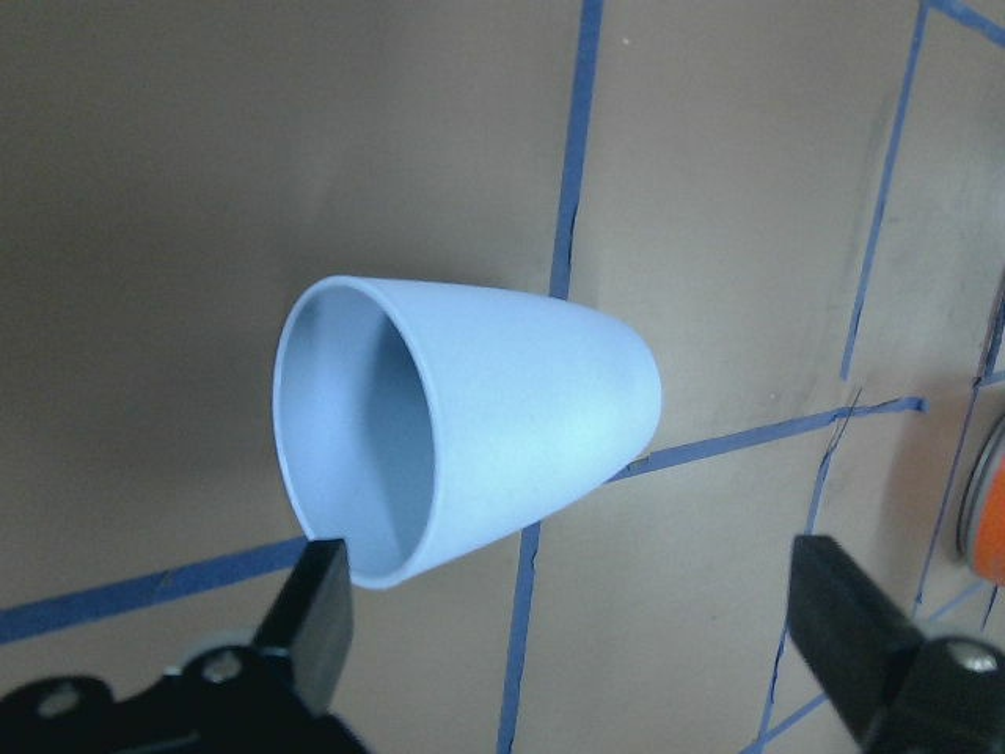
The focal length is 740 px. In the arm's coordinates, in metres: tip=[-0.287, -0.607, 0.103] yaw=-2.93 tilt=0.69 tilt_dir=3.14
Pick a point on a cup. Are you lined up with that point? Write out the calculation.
Cup: at (445, 412)
Spot straight below the gripper: (487, 500)
Offset right in the picture ≈ -0.011 m
Offset up in the picture ≈ 0.027 m
Picture right, in the arm's axes = (cos(yaw), sin(yaw)) = (cos(-2.93), sin(-2.93)) = (-0.978, -0.210)
Picture up, in the arm's axes = (-sin(yaw), cos(yaw)) = (0.210, -0.978)
Move = offset right * picture right + offset up * picture up = -0.011 * (-0.978, -0.210) + 0.027 * (0.210, -0.978) = (0.016, -0.024) m
New position = tip + move = (-0.287, -0.607) + (0.016, -0.024) = (-0.271, -0.631) m
Length of the move = sqrt(0.016^2 + (-0.024)^2) = 0.029 m
Lined up (within 0.02 m)? 0.029 >= 0.02, so no
